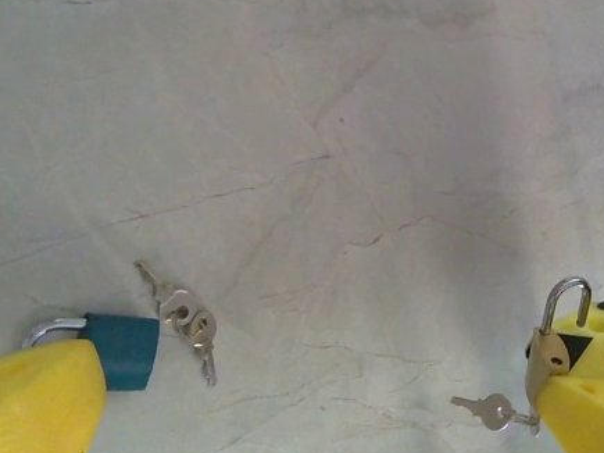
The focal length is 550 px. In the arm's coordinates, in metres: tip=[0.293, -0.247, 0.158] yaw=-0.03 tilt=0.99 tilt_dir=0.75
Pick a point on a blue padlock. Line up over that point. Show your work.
Blue padlock: at (125, 341)
Spot straight below the gripper: (83, 317)
Gap right in the picture ≈ 0.012 m
Gap up in the picture ≈ -0.008 m
Picture right, in the arm's axes = (cos(yaw), sin(yaw)) = (cos(-0.03), sin(-0.03)) = (1.000, -0.030)
Picture up, in the arm's axes = (-sin(yaw), cos(yaw)) = (0.030, 1.000)
Move = gap right × picture right + gap up × picture up = 0.012 × (1.000, -0.030) + (-0.008) × (0.030, 1.000) = (0.012, -0.008) m
Target = tip + move = (0.293, -0.247) + (0.012, -0.008) = (0.305, -0.255) m
Distance to move = √(0.012² + (-0.008)²) = 0.014 m
Lined up before the move (within 0.02 m)? 0.014 < 0.02, so yes
